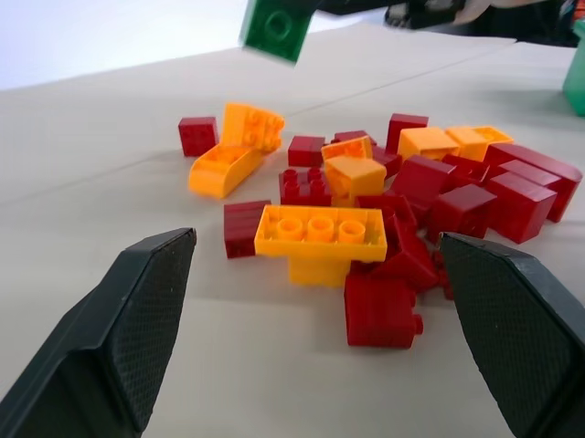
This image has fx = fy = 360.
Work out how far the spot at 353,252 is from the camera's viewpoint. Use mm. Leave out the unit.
163
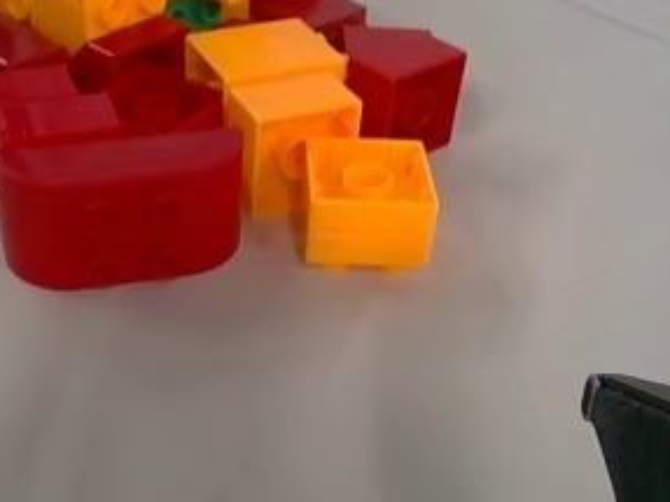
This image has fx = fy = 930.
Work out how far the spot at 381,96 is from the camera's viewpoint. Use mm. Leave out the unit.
248
